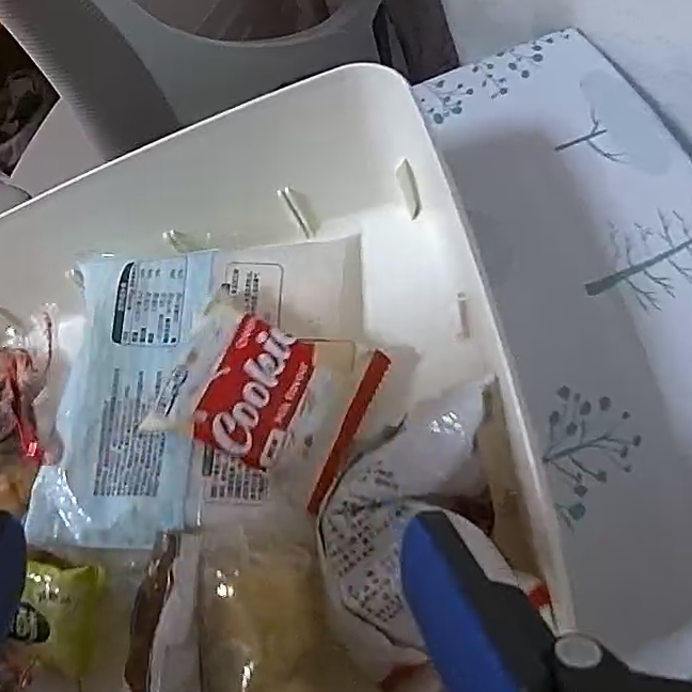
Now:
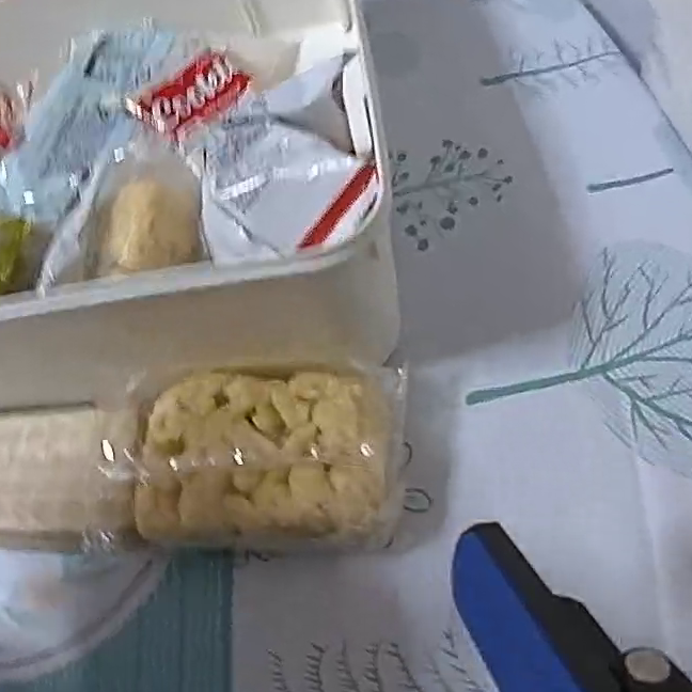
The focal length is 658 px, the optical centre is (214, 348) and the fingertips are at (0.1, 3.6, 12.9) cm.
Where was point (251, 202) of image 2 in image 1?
[392, 611]
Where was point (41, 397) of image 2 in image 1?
out of view
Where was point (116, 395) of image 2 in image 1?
out of view
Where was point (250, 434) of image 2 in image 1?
out of view
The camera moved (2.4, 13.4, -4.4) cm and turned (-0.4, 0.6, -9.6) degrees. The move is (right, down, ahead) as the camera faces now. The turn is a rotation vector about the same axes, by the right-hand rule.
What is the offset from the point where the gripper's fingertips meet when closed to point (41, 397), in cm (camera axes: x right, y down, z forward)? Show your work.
In image 1: out of view, so can't triangulate
Depth ≈ 26.9 cm
Right of the camera ≈ -7.3 cm
Down from the camera ≈ 2.1 cm
From the fingertips = (right, down, depth) − fingertips = (-7.3, 2.1, 26.9) − (0.1, 3.6, 12.9) = (-7.4, -1.5, 14.0) cm
Is that point where the fingertips would close? no
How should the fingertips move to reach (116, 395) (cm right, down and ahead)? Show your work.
In image 1: out of view, so can't triangulate
Depth ≈ 25.9 cm
Right of the camera = (x − centre x) × depth ÷ focal length = (116 − 214) × 25.9 ÷ 658 = -3.9 cm
Down from the camera = (y − centre y) × depth ÷ focal length = (395 − 348) × 25.9 ÷ 658 = 1.8 cm
From the fingertips = (right, down, depth) − fingertips = (-3.9, 1.8, 25.9) − (0.1, 3.6, 12.9) = (-4.0, -1.8, 13.0) cm
Is that point where the fingertips would close? no
